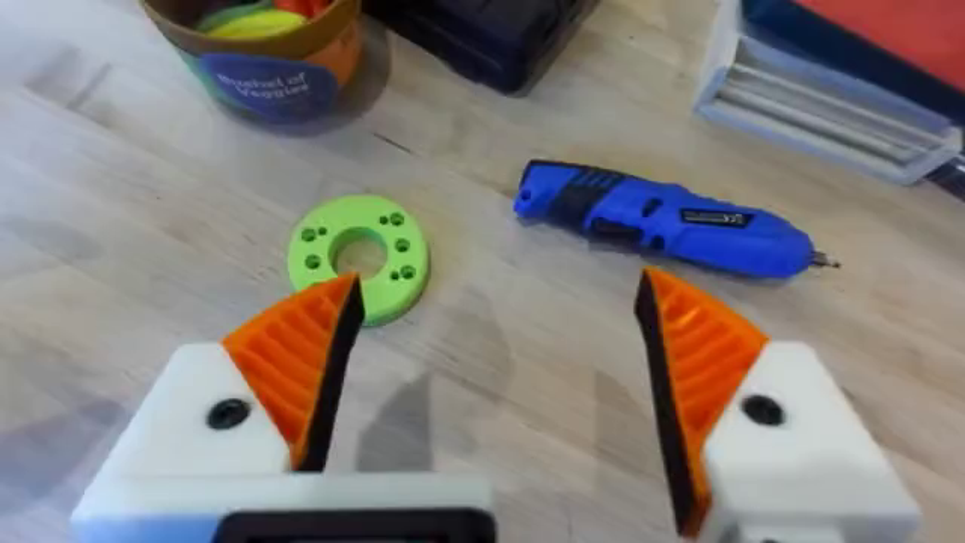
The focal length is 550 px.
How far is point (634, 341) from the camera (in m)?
0.37
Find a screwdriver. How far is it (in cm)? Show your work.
Location: (662, 227)
Endpoints: (519, 185), (824, 257)
Size in pixels = √((824 - 519)² + (257 - 185)²) = 313 px
Real size ≈ 22.8 cm
Distance = focal length × real size / size in pixels = 550 × 22.8 / 313 = 40.1 cm
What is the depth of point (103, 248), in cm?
36.1
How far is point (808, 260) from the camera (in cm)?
37.1
